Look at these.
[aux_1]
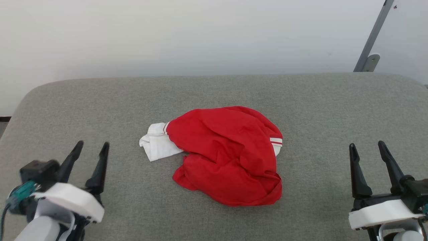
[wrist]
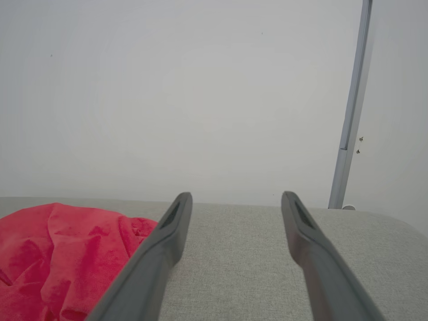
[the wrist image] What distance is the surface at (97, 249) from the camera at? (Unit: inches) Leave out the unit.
10.0
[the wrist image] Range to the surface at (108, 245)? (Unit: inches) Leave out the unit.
10.1
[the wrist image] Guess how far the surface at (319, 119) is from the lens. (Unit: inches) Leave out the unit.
22.2
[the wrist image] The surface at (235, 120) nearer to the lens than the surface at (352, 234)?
no
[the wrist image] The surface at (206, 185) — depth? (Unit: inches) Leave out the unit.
25.9
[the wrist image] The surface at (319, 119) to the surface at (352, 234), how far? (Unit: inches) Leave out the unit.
12.0
